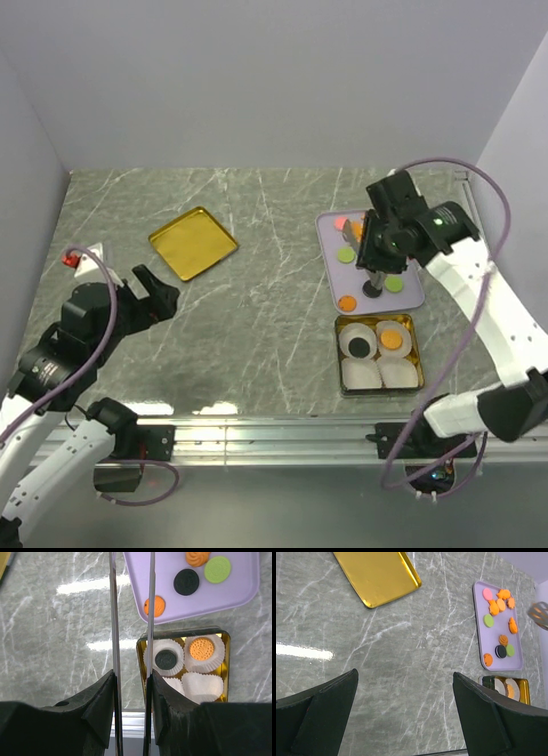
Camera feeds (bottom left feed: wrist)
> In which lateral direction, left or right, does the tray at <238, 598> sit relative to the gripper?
right
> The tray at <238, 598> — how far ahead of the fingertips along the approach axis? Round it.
0.20 meters
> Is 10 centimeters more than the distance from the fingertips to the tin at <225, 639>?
no
